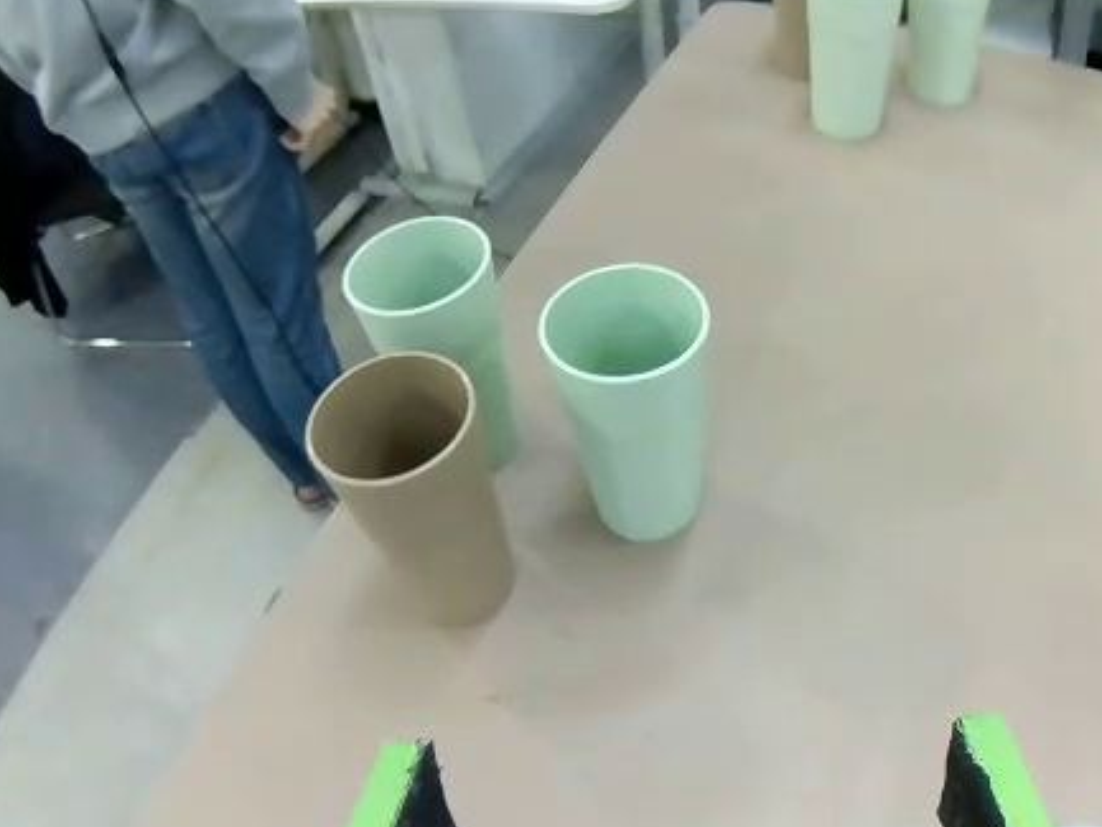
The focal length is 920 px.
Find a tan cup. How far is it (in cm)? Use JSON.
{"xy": [398, 441], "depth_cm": 50.0}
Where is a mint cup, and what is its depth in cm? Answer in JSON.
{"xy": [624, 332], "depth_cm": 52.1}
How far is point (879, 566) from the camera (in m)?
0.547
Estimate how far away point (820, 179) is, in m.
0.786
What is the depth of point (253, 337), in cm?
136.3
